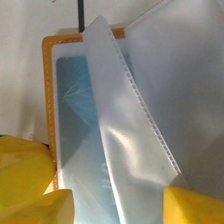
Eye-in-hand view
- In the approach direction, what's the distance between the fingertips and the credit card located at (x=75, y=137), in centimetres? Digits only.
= 3.2
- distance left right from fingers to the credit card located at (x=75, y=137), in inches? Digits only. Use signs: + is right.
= -0.8
